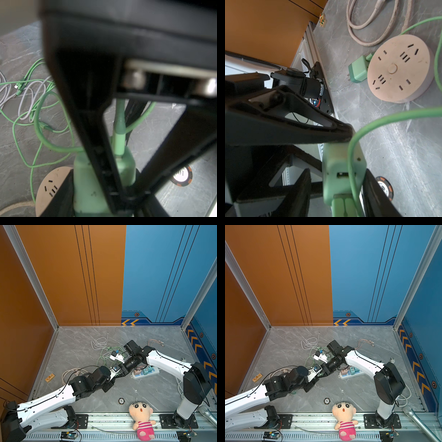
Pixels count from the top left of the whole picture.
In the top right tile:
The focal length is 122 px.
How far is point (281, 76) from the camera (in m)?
0.303
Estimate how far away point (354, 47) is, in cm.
30.8
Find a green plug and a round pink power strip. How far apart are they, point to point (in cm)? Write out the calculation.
Green plug: at (342, 169), depth ≈ 7.4 cm
Round pink power strip: at (400, 68), depth ≈ 18.9 cm
Offset in the image plane ≈ 13.1 cm
Depth offset = 18.9 − 7.4 = 11.5 cm
Straight-line distance = √(offset in the image plane² + depth offset²) = √(13.1² + 11.5²) = 17.4 cm
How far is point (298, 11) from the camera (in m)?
0.489
